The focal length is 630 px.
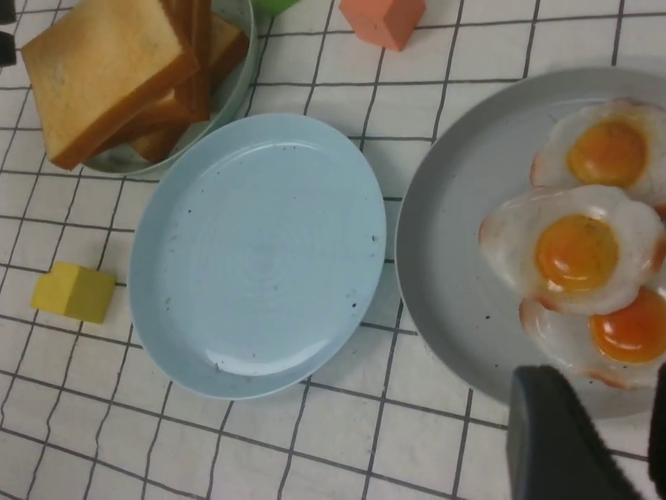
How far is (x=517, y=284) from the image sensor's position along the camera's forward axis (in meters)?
0.319

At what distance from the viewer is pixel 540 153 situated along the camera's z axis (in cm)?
34.7

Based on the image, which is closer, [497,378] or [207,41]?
[497,378]

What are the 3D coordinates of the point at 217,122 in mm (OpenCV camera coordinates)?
(-80, -88, 441)

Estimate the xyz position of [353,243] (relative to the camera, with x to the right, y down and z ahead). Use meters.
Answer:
(0.013, -0.004, 0.384)

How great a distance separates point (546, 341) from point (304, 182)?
18.4 centimetres

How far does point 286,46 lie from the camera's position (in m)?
0.459

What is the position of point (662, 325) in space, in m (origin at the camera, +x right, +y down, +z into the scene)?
(0.154, 0.035, 0.290)

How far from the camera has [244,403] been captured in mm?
386

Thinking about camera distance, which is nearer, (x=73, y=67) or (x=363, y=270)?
(x=363, y=270)

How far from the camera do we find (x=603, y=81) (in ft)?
1.096

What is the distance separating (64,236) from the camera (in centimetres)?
50.1

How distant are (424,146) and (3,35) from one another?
327 mm

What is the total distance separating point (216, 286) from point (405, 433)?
0.529 feet

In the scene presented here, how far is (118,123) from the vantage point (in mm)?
428

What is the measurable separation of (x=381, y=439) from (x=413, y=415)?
0.073 ft

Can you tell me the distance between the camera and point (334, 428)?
1.169ft

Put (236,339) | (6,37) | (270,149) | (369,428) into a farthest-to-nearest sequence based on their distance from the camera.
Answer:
(6,37), (270,149), (236,339), (369,428)

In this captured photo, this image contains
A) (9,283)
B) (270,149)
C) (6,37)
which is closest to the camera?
(270,149)

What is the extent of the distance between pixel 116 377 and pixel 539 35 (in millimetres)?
352

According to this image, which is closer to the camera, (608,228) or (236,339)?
(608,228)

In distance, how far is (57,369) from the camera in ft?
1.521
